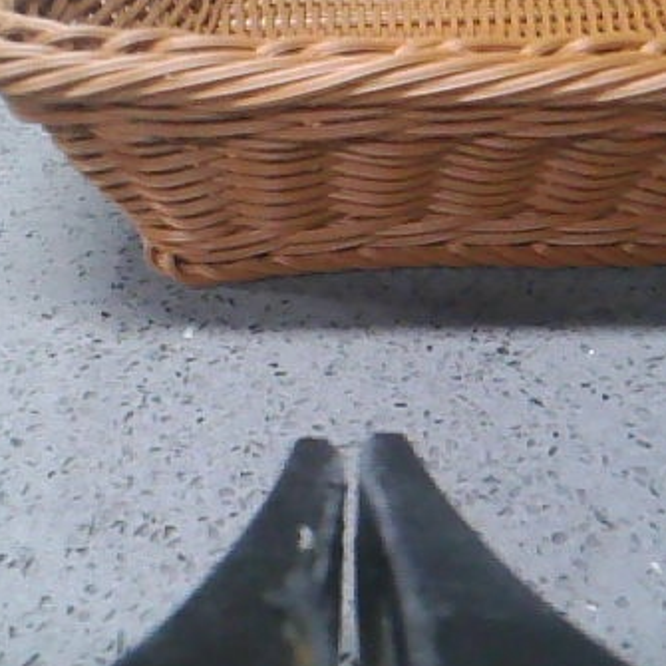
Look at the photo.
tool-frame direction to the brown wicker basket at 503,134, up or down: up
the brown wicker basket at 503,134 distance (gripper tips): 0.095 metres
